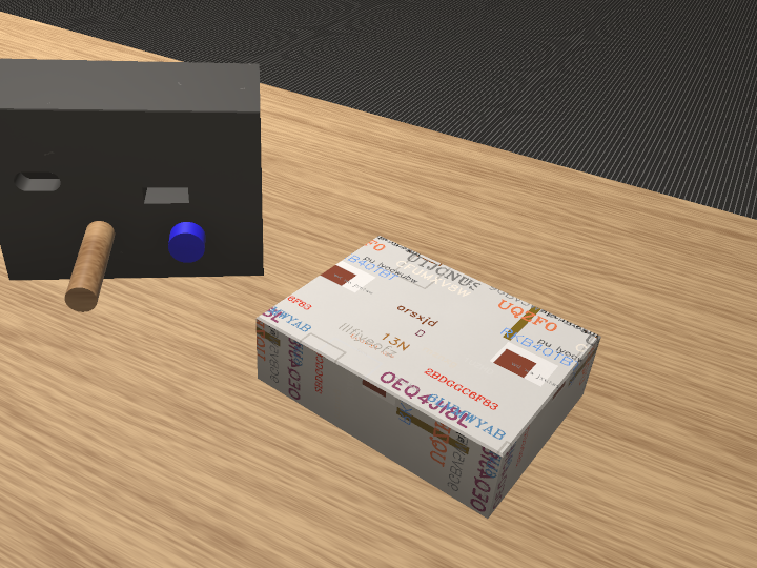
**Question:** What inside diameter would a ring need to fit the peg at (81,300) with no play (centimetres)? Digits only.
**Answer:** 1.3

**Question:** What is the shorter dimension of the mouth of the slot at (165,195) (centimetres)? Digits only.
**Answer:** 0.8

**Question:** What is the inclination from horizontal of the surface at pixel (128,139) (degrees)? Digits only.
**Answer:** 90

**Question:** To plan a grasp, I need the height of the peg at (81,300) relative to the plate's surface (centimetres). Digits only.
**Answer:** 5.1

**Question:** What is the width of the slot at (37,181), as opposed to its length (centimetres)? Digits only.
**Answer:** 0.9

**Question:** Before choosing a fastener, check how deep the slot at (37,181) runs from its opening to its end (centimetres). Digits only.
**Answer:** 1.1

